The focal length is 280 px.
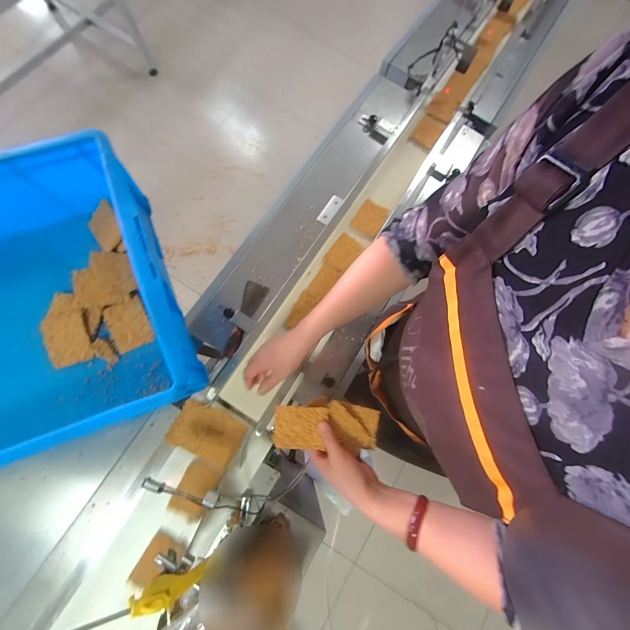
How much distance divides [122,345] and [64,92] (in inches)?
66.57

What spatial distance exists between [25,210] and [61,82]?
4.848ft

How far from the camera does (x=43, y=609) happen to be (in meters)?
0.487

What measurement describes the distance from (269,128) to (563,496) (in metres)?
1.839

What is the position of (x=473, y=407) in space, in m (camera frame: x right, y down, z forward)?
(0.131, 0.077, 0.230)

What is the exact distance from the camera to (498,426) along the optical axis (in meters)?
0.215

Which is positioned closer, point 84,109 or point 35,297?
point 35,297

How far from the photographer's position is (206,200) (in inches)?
55.61

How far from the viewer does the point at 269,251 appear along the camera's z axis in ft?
2.163

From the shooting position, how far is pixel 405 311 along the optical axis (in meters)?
0.522

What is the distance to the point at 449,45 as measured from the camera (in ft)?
2.428

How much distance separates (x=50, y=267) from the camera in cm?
53.8

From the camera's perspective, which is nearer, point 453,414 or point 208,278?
point 453,414

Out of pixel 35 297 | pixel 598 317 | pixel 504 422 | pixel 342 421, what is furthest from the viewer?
pixel 35 297

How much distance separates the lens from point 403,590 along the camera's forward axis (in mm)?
1131

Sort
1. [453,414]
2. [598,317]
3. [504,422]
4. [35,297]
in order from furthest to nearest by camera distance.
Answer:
[35,297]
[453,414]
[504,422]
[598,317]

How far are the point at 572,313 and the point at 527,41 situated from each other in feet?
3.988

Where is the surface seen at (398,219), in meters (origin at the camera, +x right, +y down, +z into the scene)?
(0.123, -0.142, 0.412)

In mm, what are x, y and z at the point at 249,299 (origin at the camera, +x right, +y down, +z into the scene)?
(-149, -36, 632)

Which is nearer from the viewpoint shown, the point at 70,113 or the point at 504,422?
the point at 504,422

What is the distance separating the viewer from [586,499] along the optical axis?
6.69 inches

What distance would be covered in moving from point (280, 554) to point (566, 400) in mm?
665

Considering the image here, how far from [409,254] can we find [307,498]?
2.510 ft
